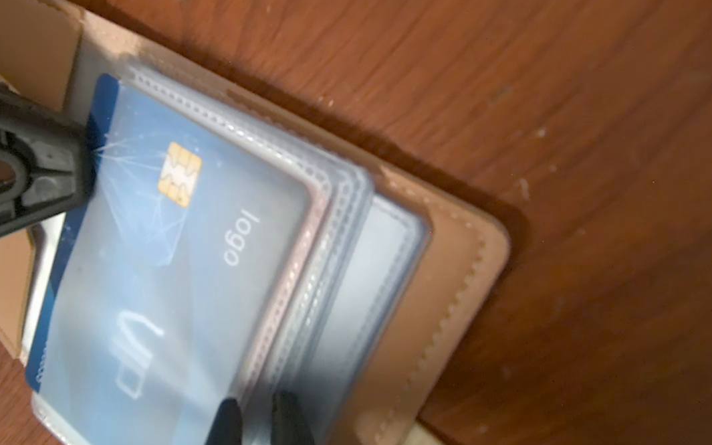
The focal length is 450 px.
20 centimeters — is the point at (43, 127) closer than that to the camera?
Yes.

22 centimeters — is the blue card at (170, 273) closer than that to the camera?
Yes.

14 centimeters — is the point at (503, 437) closer than that to the camera?
Yes.

20 centimeters — is the point at (661, 401) closer than that to the camera?
Yes.

12 centimeters — is the point at (429, 237) closer than that to the camera?
Yes.

